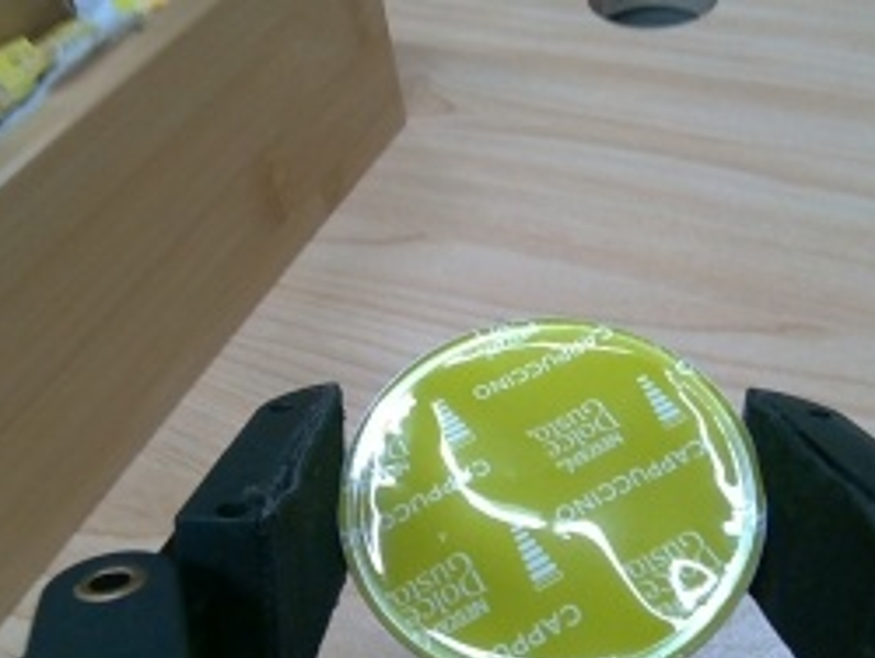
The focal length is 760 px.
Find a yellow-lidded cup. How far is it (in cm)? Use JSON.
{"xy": [554, 491], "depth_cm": 8.1}
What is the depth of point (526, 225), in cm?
22.6
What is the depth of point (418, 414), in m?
0.089
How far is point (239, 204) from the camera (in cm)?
20.0
